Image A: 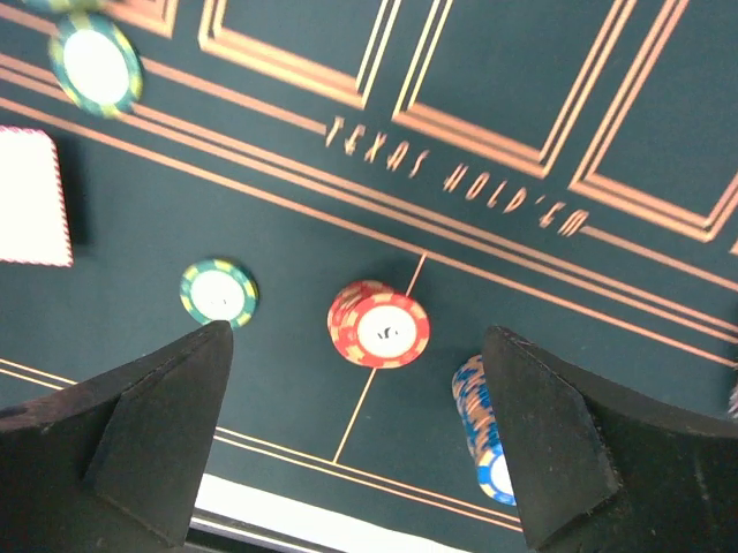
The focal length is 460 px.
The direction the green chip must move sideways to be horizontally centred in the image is right.
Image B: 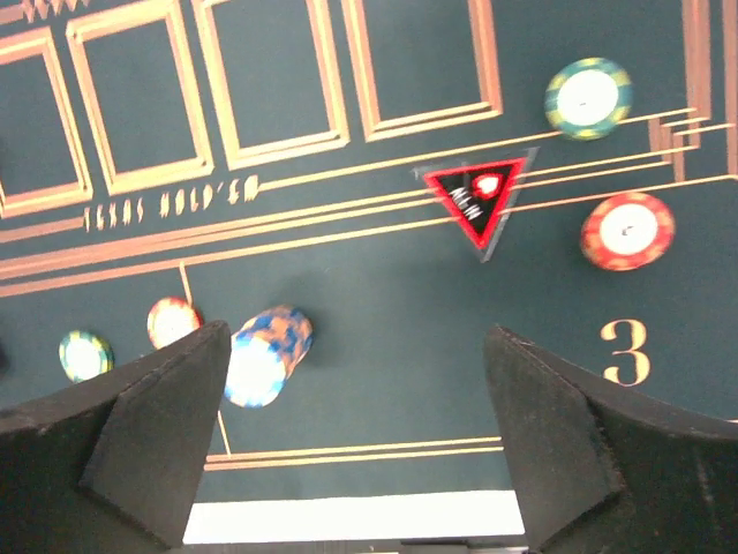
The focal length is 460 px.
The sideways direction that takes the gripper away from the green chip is left.
